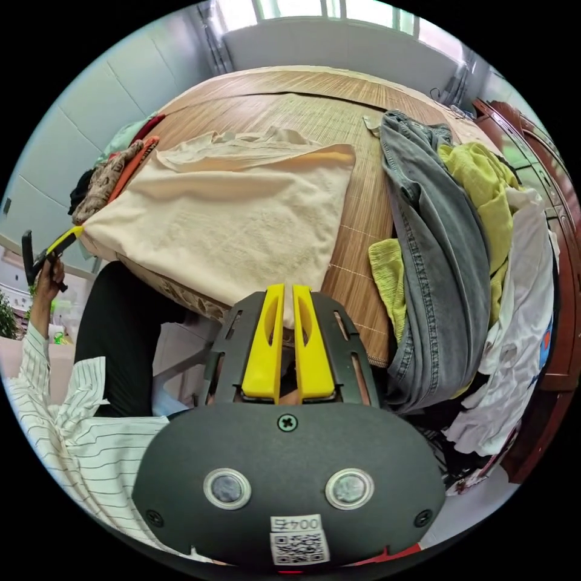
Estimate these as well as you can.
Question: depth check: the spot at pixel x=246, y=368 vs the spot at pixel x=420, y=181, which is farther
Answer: spot at pixel x=420, y=181

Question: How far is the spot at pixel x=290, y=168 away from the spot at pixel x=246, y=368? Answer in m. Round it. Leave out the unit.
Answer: 0.34

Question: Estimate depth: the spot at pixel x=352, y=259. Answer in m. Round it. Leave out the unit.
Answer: 0.26

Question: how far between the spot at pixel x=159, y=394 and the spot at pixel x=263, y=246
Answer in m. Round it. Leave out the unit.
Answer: 0.50

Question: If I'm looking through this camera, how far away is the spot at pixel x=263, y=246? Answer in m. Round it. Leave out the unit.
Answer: 0.26

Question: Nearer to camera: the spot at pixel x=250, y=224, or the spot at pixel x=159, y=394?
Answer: spot at pixel x=250, y=224

